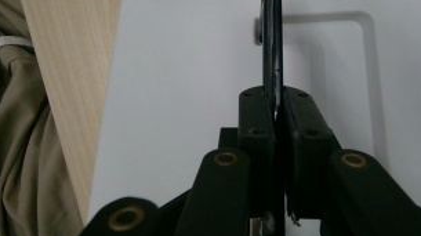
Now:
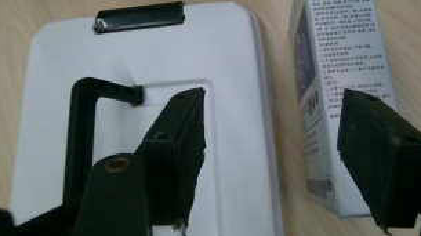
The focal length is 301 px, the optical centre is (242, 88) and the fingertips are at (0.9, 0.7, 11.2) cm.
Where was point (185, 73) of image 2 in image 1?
[333, 5]
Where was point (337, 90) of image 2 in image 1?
out of view
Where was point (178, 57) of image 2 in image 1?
out of view
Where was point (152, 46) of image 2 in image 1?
out of view
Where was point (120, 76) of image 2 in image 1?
[241, 8]
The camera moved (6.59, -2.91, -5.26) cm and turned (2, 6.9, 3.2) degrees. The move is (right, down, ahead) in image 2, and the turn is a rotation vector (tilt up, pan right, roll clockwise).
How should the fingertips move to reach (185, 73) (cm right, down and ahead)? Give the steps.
In image 1: (333, 5)
Lens distortion: small
Without the rotation = (333, 5) rotated by (-2, -6.9, -3.2) degrees = (290, 15)
Parallax in x = 290 − 185 = 105 px
Pixels from centre = 290 − 242 = 48 px
Depth = (focal length × move right − pixels from centre × move ahead) ÷ parallax = (301 × 6.59 − 48 × (-5.26)) ÷ 105 = (1983.59 − (-252.48)) ÷ 105 = 2236.07 ÷ 105 = 21.3 cm
Right of the camera = (x − centre x) × depth ÷ focal length = (185 − 242) × 21.3 ÷ 301 = -4.0 cm
Down from the camera = (y − centre y) × depth ÷ focal length = (73 − 88) × 21.3 ÷ 301 = -1.1 cm
From the fingertips = (right, down, depth) − fingertips = (-4.0, -1.1, 21.3) − (0.9, 0.7, 11.2) = (-4.9, -1.8, 10.1) cm
Would the fingertips close on that exact spot? no
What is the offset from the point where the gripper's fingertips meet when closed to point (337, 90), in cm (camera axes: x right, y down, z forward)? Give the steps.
In image 1: out of view, so can't triangulate
Depth ≈ 14.4 cm
Right of the camera = (x − centre x) × depth ÷ focal length = (337 − 242) × 14.4 ÷ 301 = 4.5 cm
Down from the camera = (y − centre y) × depth ÷ focal length = (90 − 88) × 14.4 ÷ 301 = 0.1 cm
From the fingertips = (right, down, depth) − fingertips = (4.5, 0.1, 14.4) − (0.9, 0.7, 11.2) = (3.6, -0.6, 3.2) cm
Would the fingertips close on that exact spot? no
